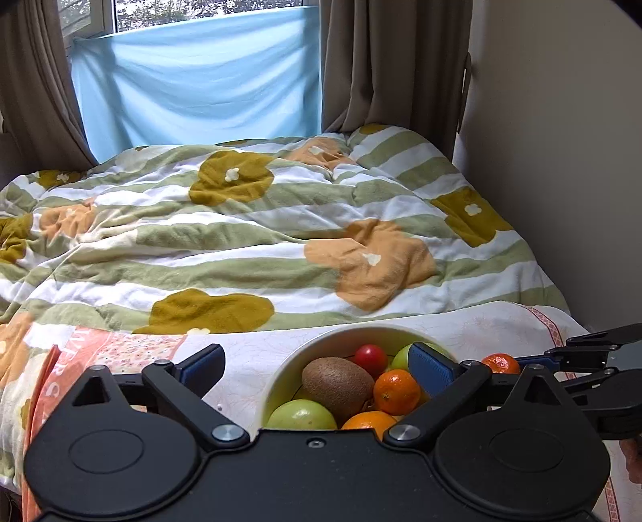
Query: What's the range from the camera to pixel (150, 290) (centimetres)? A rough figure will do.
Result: 60cm.
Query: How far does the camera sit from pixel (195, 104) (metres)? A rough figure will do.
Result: 1.12m or so.
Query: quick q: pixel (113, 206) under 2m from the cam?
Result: Yes.
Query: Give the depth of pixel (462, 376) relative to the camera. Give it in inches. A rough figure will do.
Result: About 3in from the camera.
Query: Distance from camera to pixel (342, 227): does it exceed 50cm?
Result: Yes.
